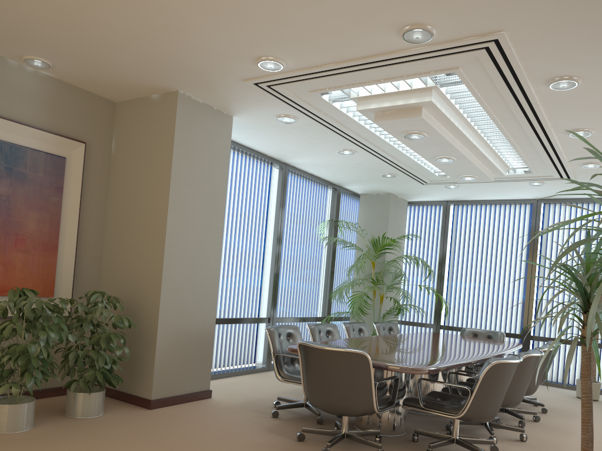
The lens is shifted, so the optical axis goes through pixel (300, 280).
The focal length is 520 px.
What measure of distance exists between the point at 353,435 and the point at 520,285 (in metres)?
5.77

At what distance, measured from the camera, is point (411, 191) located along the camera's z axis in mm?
8814

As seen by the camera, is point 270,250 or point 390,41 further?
point 270,250

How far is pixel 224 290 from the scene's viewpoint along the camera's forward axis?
22.3ft

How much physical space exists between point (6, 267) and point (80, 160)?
1.26 m

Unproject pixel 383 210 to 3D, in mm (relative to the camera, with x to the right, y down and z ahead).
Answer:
(1462, -1242, 9177)

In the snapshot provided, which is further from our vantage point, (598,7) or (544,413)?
(544,413)

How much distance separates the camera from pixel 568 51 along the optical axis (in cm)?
355

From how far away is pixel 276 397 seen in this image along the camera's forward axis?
5.87m

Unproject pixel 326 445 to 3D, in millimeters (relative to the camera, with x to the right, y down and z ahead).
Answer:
(209, 1352, 4246)

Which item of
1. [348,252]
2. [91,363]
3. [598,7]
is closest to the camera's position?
[598,7]

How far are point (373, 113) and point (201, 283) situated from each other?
239 cm

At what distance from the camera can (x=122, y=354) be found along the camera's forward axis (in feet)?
17.0

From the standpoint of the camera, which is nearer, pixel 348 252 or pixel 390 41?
pixel 390 41

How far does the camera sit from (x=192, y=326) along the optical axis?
5.29 meters

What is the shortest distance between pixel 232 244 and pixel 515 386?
386cm

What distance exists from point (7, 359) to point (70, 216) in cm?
167

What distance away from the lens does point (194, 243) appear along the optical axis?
5238 mm

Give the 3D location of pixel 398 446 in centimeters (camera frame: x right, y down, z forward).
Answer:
(83, 140, 438)

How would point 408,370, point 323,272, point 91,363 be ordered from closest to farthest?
1. point 408,370
2. point 91,363
3. point 323,272

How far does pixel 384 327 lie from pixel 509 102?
376cm

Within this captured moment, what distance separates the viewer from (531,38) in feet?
11.2

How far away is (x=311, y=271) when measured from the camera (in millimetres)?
8614
